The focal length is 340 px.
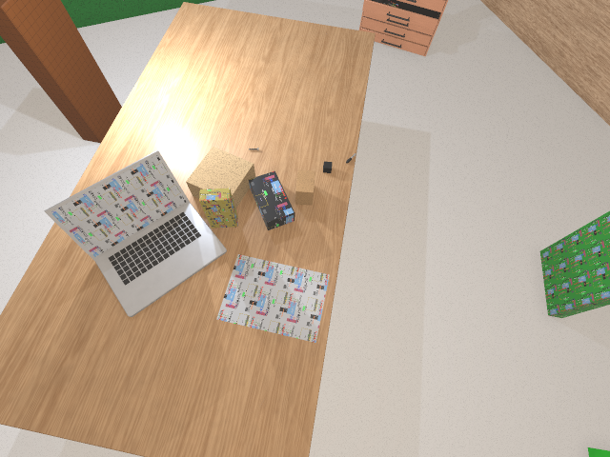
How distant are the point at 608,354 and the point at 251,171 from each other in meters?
1.898

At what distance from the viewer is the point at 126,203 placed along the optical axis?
1.031 m

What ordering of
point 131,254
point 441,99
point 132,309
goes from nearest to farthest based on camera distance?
point 132,309 → point 131,254 → point 441,99

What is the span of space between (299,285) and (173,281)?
1.245 feet

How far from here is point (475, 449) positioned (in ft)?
4.792

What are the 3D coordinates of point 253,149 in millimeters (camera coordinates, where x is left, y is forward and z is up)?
(192, 1273, 291)

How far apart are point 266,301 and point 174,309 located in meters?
0.268

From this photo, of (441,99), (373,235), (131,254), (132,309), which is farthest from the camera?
(441,99)

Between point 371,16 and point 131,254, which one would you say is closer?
point 131,254

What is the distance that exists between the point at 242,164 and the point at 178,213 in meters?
0.267

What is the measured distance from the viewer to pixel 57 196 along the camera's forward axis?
191.0 cm

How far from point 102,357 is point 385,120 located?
79.27 inches

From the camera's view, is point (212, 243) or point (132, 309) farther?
point (212, 243)

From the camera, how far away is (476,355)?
1631mm

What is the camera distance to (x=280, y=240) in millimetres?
1123

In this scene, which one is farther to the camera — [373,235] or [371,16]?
[371,16]

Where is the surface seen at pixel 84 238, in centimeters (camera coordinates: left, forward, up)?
(64.5, 100.5, -2.9)

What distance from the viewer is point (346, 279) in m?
1.770

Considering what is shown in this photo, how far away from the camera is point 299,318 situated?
1014 millimetres

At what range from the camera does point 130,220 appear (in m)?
1.062

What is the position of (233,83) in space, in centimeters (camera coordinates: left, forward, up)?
(29.5, 142.8, 60.4)

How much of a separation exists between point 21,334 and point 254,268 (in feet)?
2.188

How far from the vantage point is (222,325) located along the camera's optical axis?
997 mm
